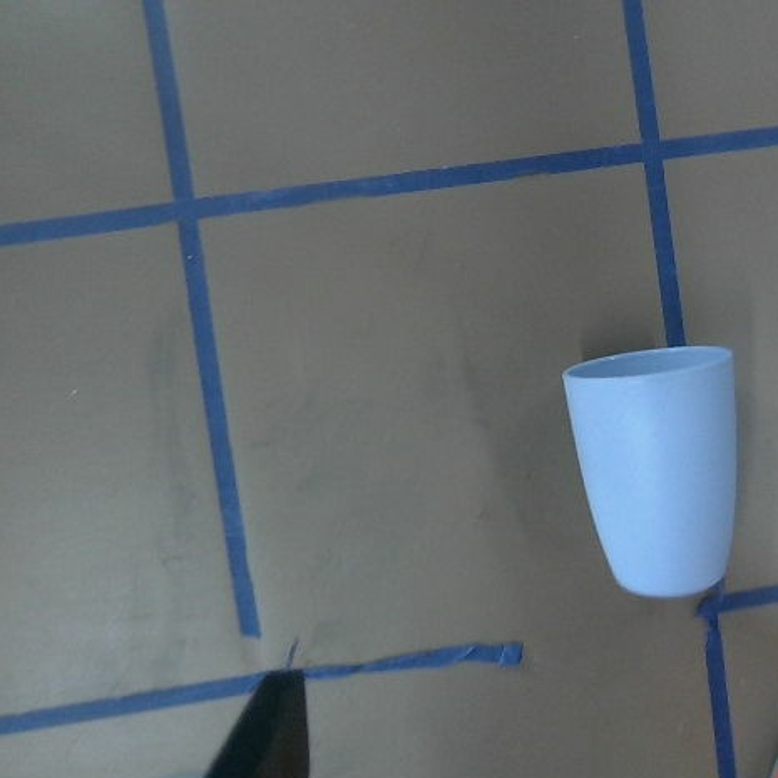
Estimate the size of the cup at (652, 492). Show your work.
Actual span ≈ 12.1 cm
Edges: (648, 349), (656, 595)
Span in the image = √((656 − 648)² + (595 − 349)²) = 246 px
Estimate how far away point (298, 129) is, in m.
0.379
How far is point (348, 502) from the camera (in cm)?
39.3
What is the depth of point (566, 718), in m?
0.409
